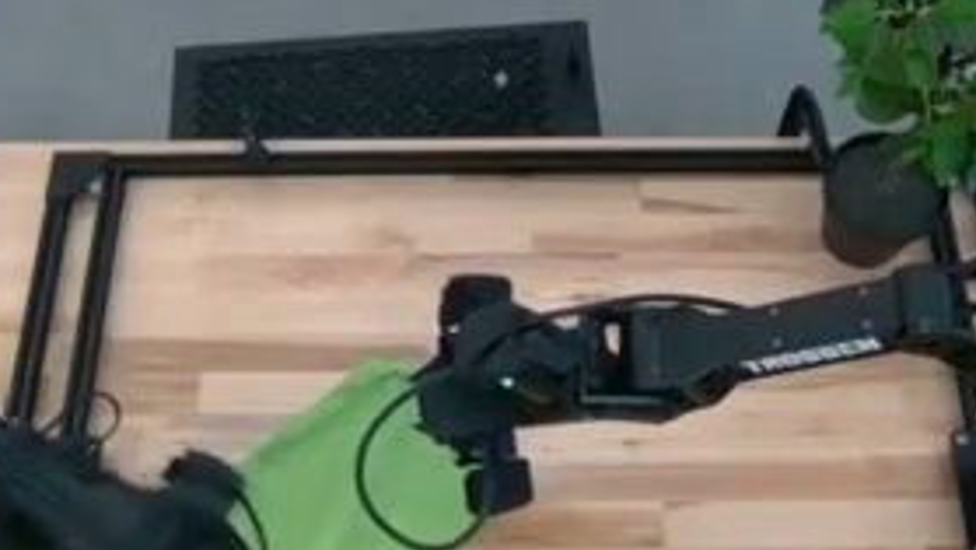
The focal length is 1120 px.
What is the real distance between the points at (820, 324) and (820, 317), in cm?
0.5
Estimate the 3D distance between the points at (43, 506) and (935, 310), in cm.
56.2
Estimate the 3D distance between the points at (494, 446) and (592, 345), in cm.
15.6
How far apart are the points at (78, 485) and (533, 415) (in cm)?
32.6
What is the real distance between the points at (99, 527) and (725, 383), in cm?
42.1
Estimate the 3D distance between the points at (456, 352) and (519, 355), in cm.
15.1
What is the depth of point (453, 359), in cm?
90.5
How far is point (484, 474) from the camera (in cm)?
87.9
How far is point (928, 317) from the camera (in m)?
0.68
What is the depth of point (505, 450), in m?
0.90
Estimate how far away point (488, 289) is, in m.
0.90
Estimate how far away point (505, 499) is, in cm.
88.5
